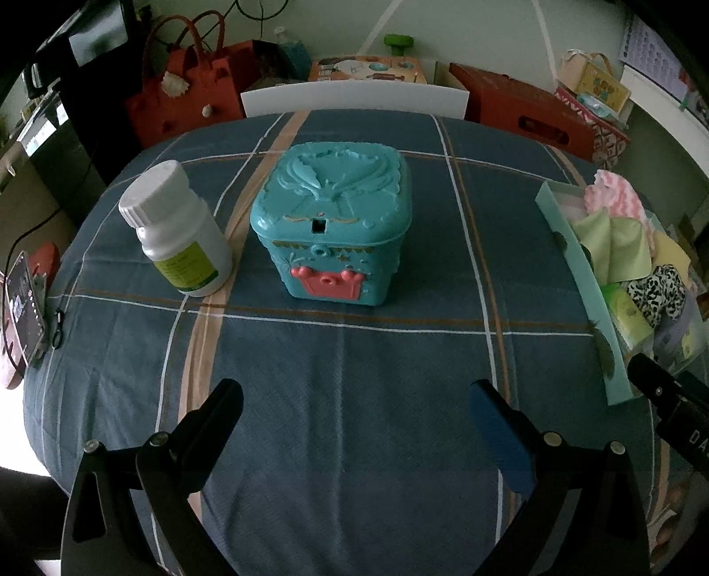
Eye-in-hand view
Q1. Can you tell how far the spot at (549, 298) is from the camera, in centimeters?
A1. Roughly 18.5 cm.

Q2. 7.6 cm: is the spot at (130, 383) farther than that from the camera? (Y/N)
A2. Y

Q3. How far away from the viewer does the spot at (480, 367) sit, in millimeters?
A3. About 164 mm from the camera.

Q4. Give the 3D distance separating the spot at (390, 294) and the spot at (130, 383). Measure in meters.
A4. Best guess: 0.221 m.

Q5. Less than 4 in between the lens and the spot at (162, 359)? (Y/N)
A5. N

